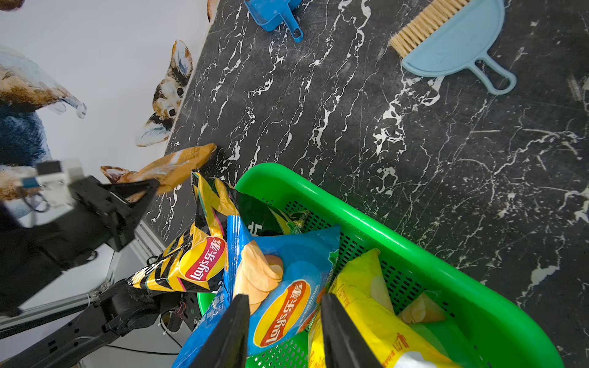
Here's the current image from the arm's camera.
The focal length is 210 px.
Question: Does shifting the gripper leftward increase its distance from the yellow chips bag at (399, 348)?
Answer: Yes.

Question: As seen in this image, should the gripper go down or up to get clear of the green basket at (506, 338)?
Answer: Up.

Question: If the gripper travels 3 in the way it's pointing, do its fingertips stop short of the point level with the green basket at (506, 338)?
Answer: No.

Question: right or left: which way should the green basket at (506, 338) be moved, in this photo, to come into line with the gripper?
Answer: Left.

